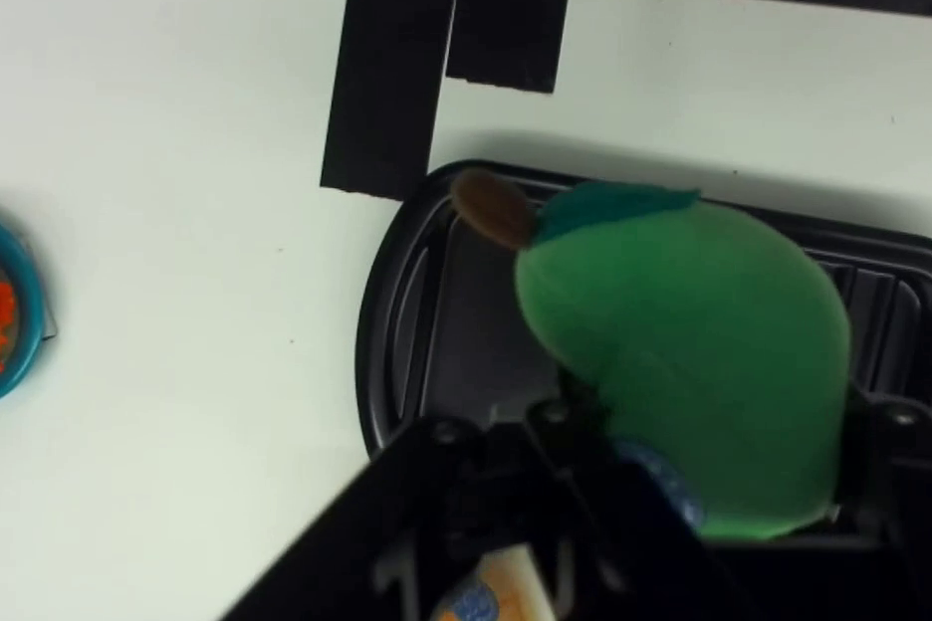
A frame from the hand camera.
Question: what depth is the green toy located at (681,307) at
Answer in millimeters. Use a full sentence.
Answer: The green toy located at (681,307) has a depth from the camera of 134 millimeters.

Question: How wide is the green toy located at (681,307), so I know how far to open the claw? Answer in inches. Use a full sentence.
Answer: A gripper closing on the green toy located at (681,307) needs an opening of about 1.9 inches.

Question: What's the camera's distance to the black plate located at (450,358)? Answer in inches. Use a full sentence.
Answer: The range from the camera to the black plate located at (450,358) is 13.3 inches.

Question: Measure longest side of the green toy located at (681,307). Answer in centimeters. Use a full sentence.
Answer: The estimate for the length of the green toy located at (681,307) is 7.5 centimeters.

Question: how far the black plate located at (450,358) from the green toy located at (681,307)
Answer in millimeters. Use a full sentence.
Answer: As the crow flies, the black plate located at (450,358) to the green toy located at (681,307) is 217 millimeters.

